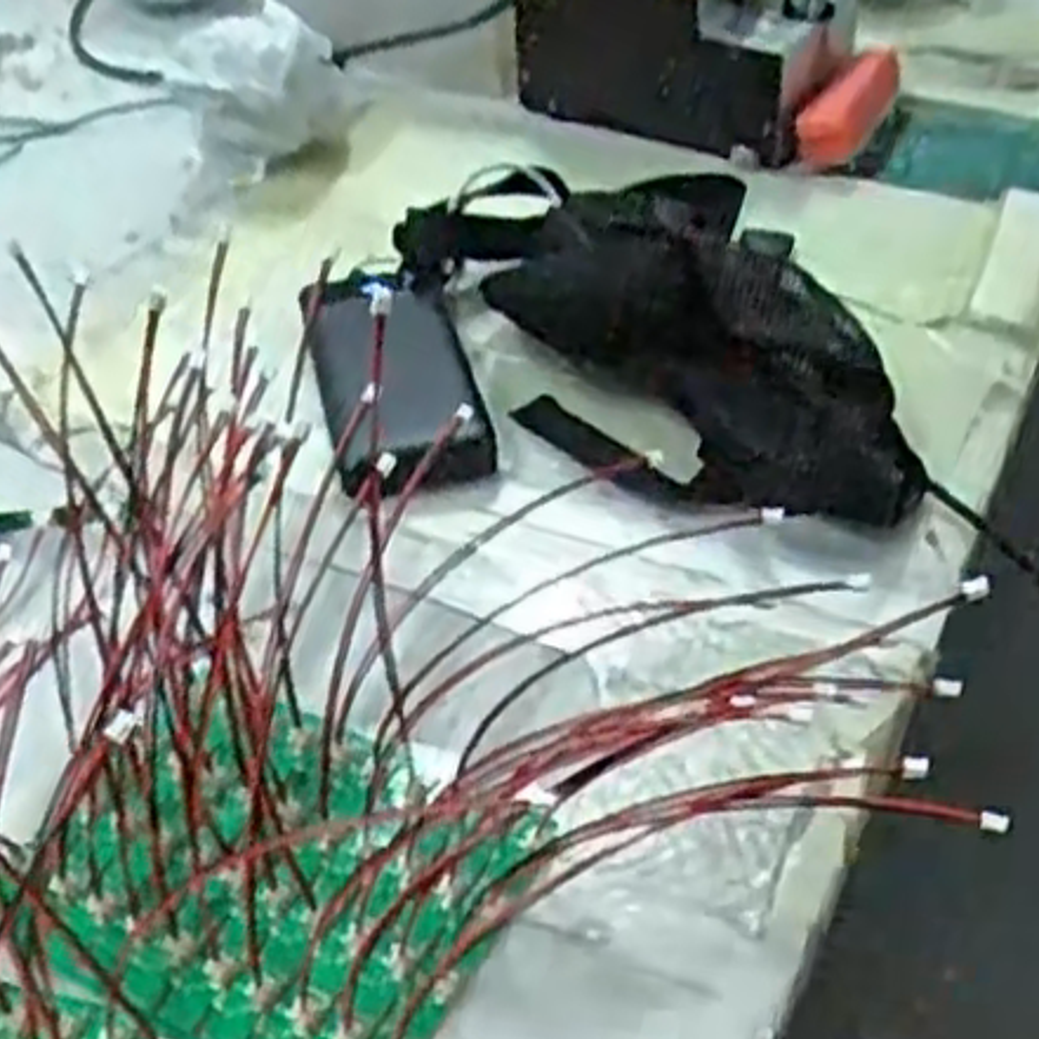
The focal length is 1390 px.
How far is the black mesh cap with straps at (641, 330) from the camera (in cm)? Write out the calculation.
Edges: (396, 226), (926, 491)
True size ≈ 30.2 cm
Size in the image = √((926 − 396)² + (491 − 226)²) = 593 px
Distance = focal length × true size ÷ size in the image = 1390 × 30.2 ÷ 593 = 70.8 cm
